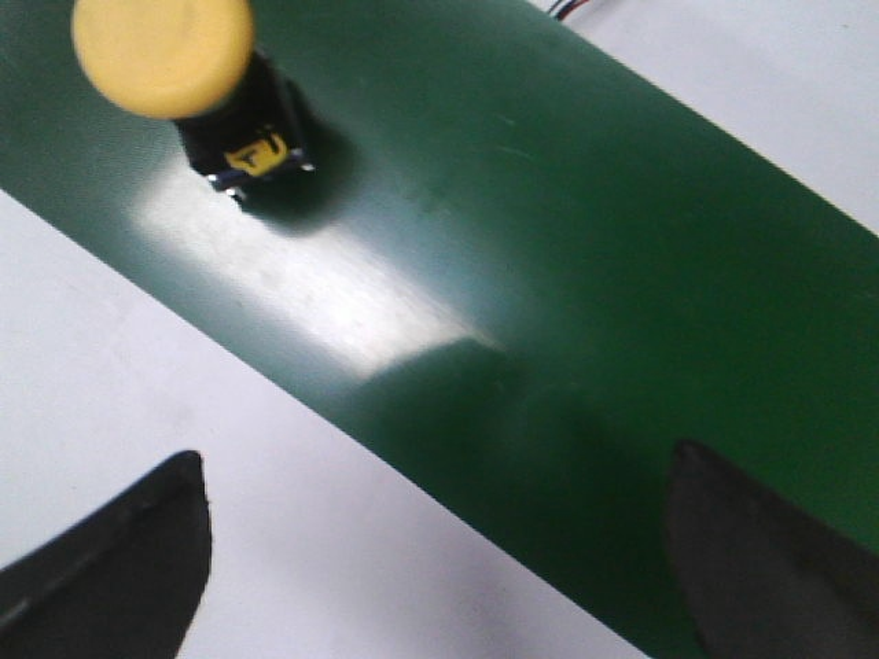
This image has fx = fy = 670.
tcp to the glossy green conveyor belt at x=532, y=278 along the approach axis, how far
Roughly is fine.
Approximately 11 centimetres
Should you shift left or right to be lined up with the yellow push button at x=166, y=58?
Left
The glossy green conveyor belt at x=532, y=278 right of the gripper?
Yes
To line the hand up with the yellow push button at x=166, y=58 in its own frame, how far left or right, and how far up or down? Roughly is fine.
Left: 5 centimetres, then up: 7 centimetres
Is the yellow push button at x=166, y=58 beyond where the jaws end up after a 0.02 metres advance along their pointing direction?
Yes
